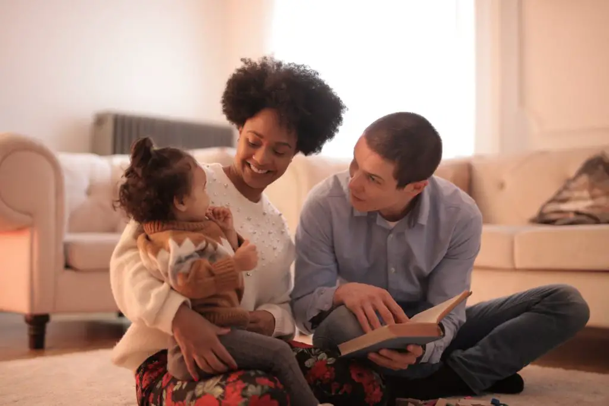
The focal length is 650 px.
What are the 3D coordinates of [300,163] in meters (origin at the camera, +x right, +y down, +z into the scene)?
(-0.02, -0.18, 2.92)

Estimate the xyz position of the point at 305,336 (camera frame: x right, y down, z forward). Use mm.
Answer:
(4, 560, 2754)

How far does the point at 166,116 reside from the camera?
5430mm

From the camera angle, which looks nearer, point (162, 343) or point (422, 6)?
point (162, 343)

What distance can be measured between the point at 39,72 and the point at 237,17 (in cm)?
199

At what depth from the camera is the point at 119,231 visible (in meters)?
3.11

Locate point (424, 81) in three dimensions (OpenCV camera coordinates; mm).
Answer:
(853, -865, 4652)

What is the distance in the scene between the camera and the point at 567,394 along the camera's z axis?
5.72 ft

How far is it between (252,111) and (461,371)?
837 millimetres

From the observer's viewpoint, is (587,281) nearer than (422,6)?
Yes

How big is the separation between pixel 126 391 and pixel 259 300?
0.57 meters

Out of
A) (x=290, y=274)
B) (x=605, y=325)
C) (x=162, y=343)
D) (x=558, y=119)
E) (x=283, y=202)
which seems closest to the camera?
(x=162, y=343)

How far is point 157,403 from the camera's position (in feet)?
3.98

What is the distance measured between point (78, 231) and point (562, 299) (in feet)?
7.28

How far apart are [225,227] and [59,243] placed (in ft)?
5.00

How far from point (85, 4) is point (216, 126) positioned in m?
1.42

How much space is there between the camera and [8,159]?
233 centimetres

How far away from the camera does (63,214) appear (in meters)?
2.51

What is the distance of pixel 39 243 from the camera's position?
2.44m

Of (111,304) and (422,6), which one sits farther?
(422,6)

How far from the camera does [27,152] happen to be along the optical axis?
94.0 inches

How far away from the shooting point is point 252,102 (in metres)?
1.47

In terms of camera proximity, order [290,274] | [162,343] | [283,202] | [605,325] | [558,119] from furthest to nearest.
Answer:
[558,119] → [283,202] → [605,325] → [290,274] → [162,343]
